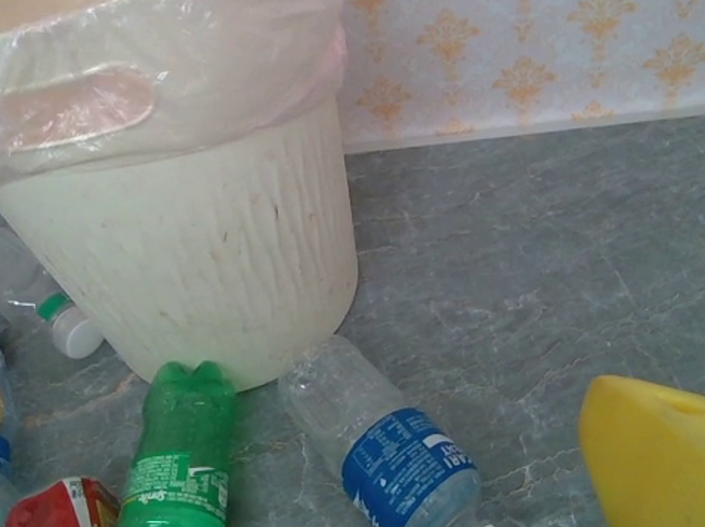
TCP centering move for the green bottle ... 6.3 cm to the left; 21.8 cm down
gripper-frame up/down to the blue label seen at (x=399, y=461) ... 18.4 cm down
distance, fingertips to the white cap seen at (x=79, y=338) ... 42.5 cm
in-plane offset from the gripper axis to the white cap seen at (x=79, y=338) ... 17.3 cm to the left; 24.6 cm down
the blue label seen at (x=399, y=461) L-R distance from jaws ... 5.6 cm to the right
